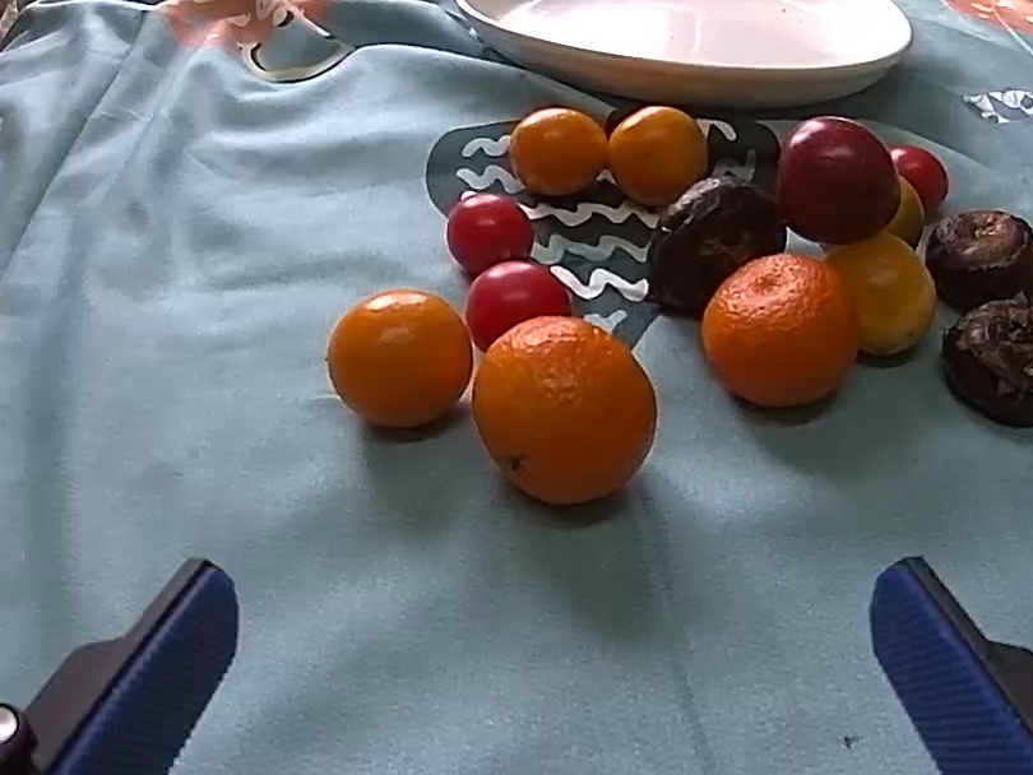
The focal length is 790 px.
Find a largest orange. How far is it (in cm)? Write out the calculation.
Pixel: (561, 402)
Edge pixels: (511, 330), (617, 488)
Apparent span = √((617 - 511)² + (488 - 330)²) = 190 px
Actual span ≈ 4.4 cm
Depth = focal length × actual span / apparent span = 790 × 4.4 / 190 = 18.3 cm
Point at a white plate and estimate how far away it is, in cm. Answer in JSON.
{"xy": [689, 22], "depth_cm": 43.1}
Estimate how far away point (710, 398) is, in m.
0.220
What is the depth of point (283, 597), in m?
0.172
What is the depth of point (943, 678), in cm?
8.4
